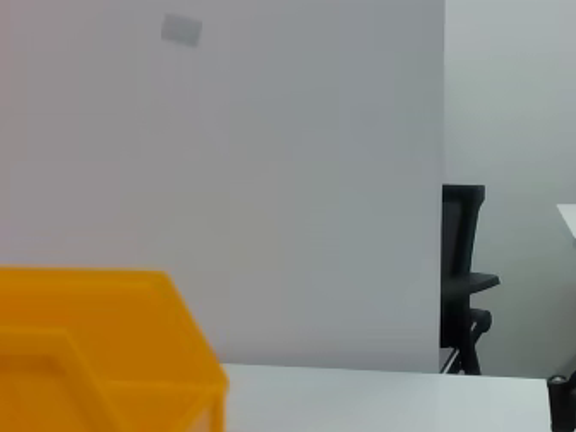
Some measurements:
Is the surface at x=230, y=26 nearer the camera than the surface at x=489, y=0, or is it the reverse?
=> The surface at x=230, y=26.
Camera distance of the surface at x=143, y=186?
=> Around 84.8 centimeters.
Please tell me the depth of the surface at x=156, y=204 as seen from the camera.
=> Around 84.8 centimeters.
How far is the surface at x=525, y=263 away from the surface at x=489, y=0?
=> Around 65.2 centimeters.
